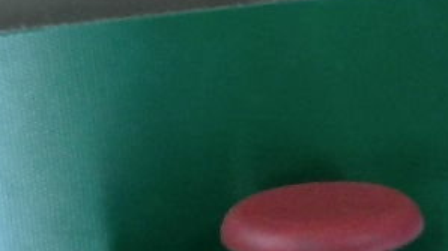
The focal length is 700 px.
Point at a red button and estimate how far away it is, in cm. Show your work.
Position in the image: (314, 230)
Edge pixels: (221, 232), (420, 232)
Span in pixels = 420 - 221 = 199 px
Physical span ≈ 4.1 cm
Distance = focal length · physical span / span in pixels = 700 · 4.1 / 199 = 14.4 cm
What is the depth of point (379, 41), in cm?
15.7
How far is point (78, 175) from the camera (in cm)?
16.4
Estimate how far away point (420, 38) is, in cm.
15.6
